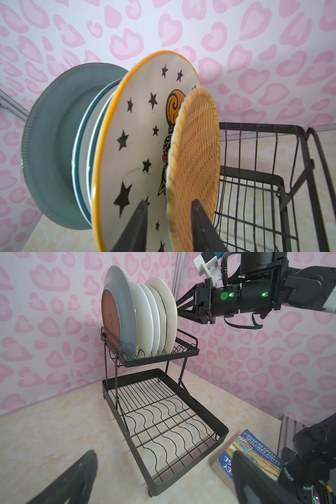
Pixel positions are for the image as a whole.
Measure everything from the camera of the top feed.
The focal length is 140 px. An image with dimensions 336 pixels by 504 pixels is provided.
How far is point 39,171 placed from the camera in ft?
0.465

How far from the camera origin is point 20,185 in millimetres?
614

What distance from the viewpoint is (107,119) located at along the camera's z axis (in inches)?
3.31

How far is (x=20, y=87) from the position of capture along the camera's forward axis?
54.4 centimetres

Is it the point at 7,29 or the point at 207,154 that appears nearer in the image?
the point at 207,154

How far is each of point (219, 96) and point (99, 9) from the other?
0.373 metres

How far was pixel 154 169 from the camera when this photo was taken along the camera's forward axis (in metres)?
0.145

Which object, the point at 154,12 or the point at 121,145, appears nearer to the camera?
the point at 121,145

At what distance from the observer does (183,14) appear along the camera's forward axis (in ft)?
1.029

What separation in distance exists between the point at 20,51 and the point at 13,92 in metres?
0.223

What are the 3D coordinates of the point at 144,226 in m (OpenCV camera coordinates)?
(-0.013, 0.055, 0.083)

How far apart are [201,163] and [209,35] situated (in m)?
0.286

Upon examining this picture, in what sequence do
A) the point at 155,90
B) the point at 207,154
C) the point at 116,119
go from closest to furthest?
the point at 116,119, the point at 155,90, the point at 207,154

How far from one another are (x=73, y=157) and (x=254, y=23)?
39.3 centimetres

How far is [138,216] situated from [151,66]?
0.334ft

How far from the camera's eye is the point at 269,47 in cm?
32.8

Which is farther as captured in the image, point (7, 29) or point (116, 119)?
point (7, 29)

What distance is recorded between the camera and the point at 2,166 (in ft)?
1.881

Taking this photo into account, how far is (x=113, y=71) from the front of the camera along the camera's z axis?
214 millimetres

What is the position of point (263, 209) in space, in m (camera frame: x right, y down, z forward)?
(0.227, 0.187, 0.340)

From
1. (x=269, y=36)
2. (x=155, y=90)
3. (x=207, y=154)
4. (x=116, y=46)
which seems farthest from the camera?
(x=116, y=46)

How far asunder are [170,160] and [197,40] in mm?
331

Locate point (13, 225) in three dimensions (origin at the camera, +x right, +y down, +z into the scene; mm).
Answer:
(-631, 380, 580)
